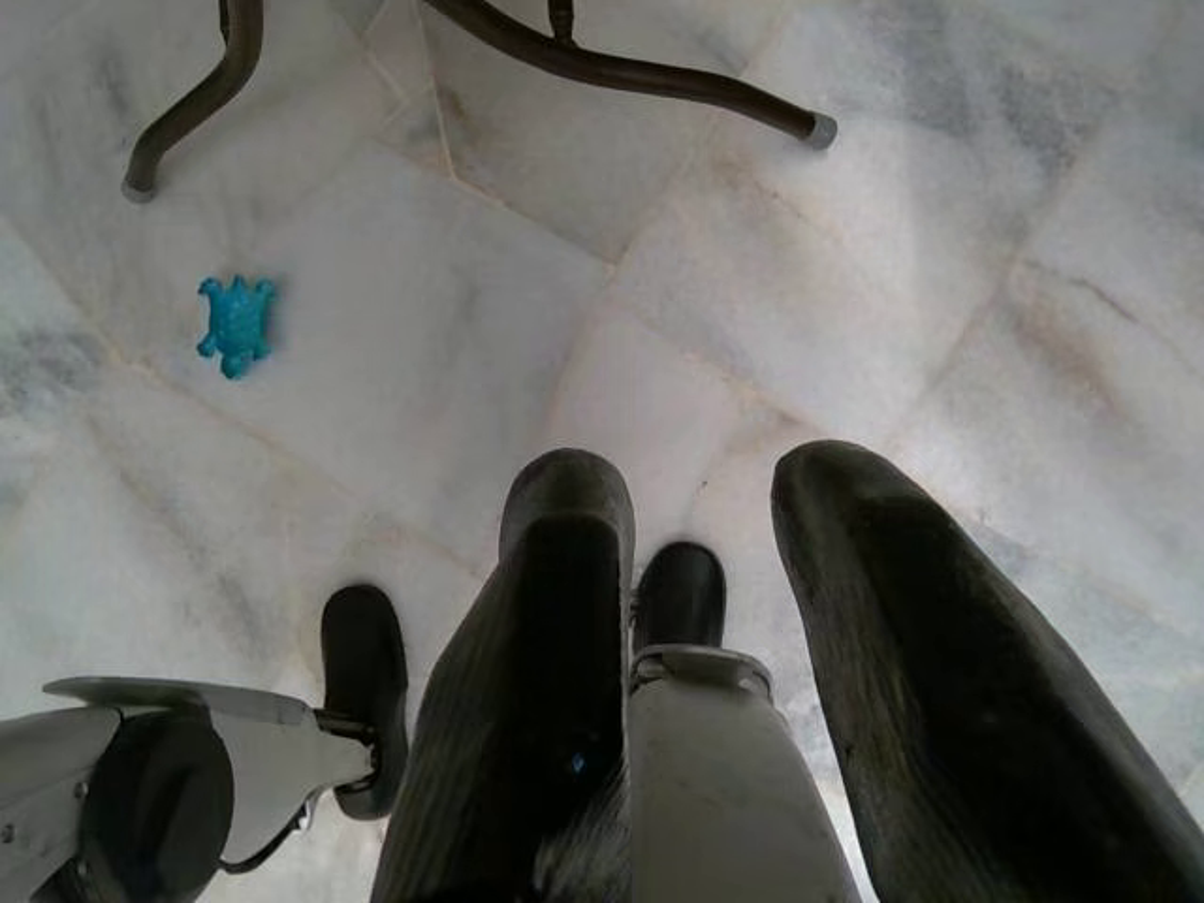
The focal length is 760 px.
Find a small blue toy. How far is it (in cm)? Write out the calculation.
Location: (236, 322)
Endpoints: (235, 379), (238, 277)
Apparent span = √((238 − 235)² + (379 − 277)²) = 102 px
Physical span ≈ 9.0 cm
Distance = focal length × physical span ÷ apparent span = 760 × 9.0 ÷ 102 = 67.1 cm
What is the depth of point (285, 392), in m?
0.675
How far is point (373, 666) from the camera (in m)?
0.620
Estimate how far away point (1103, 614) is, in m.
0.609
